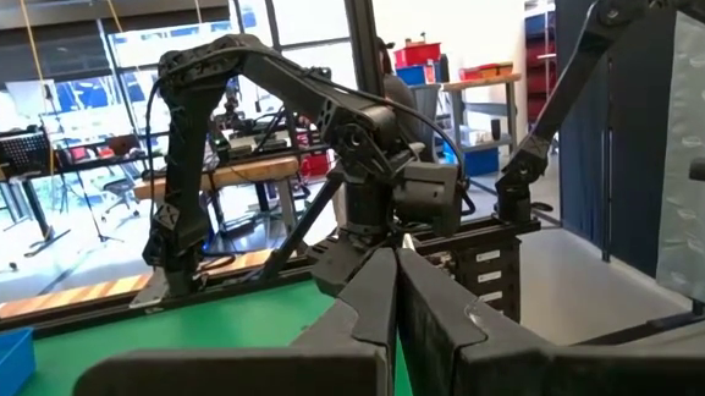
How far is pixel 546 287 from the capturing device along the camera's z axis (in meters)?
1.965

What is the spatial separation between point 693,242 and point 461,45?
2.842 meters

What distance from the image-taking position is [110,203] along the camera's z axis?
375.1cm

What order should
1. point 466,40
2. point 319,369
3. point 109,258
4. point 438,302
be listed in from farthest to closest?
point 466,40, point 109,258, point 438,302, point 319,369

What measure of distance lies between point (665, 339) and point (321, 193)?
63.62 inches

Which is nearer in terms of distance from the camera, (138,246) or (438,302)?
(438,302)

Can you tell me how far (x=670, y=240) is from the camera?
1638mm

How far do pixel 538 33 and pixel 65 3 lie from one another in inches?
170.27

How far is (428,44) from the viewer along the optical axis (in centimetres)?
355.1

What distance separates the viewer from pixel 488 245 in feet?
2.316

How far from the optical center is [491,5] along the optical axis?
3765mm

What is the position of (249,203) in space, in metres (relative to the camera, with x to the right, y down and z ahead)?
(-0.897, 0.049, 3.478)

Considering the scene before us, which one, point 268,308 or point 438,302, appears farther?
point 268,308

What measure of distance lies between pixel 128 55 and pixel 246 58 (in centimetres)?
388.2

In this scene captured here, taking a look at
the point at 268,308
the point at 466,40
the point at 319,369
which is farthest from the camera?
the point at 466,40

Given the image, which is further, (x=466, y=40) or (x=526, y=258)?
(x=466, y=40)

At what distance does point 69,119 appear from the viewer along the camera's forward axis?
11.202ft

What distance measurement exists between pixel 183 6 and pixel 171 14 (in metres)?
0.134

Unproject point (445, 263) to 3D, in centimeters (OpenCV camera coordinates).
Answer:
(16.8, 11.8, 71.3)

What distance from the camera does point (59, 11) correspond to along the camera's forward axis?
3.488 meters

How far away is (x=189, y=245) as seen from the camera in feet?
2.069

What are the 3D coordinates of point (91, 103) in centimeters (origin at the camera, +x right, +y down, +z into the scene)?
(-233.0, -84.4, 352.7)

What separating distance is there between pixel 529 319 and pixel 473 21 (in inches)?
120.40
